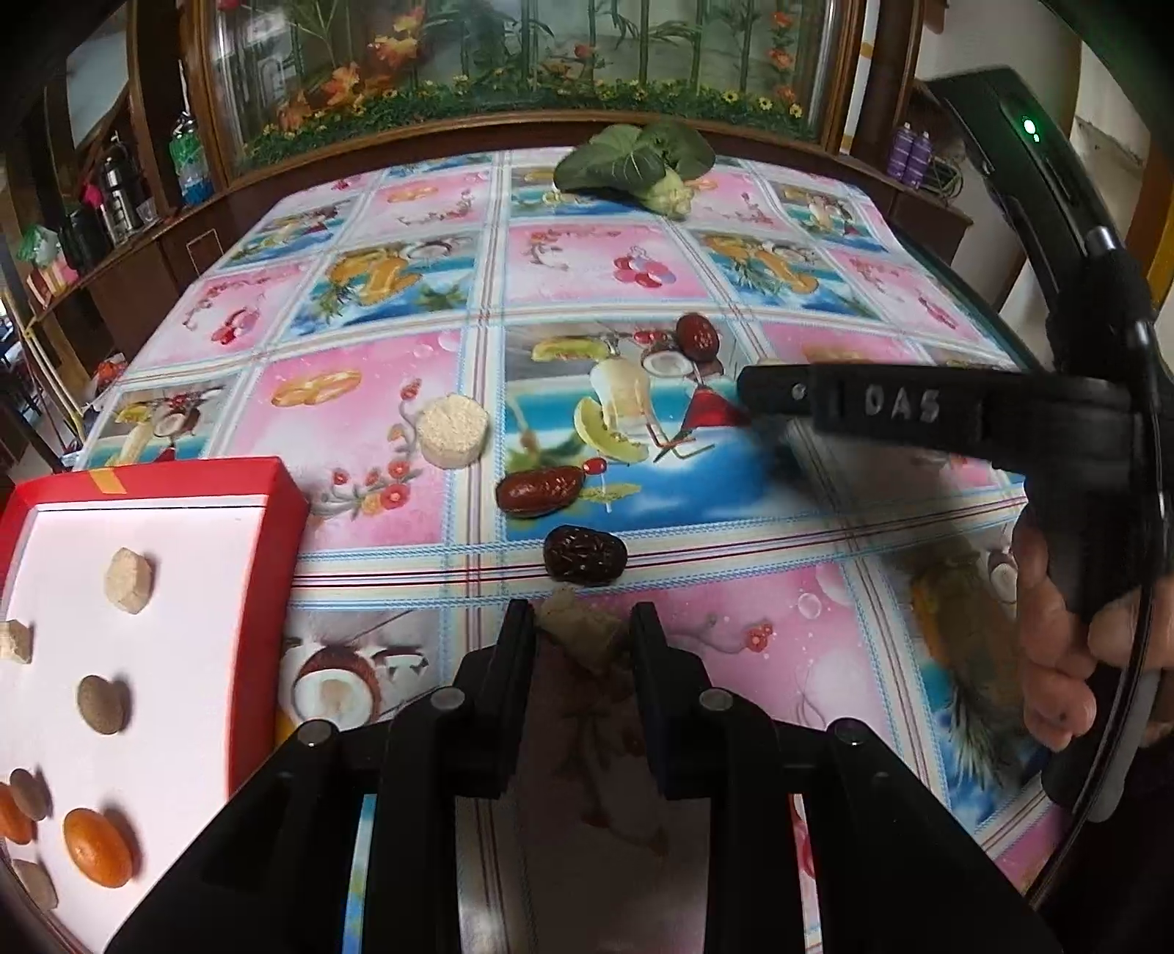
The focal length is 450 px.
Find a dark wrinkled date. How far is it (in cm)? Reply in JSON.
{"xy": [585, 555], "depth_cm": 13.9}
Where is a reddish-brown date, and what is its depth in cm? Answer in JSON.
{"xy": [541, 489], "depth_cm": 15.5}
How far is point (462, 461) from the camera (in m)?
0.170
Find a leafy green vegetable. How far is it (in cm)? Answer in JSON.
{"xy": [633, 166], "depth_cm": 31.1}
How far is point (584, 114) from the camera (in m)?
0.853
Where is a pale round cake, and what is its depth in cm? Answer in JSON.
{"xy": [453, 431], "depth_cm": 16.7}
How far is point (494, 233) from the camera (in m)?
0.304
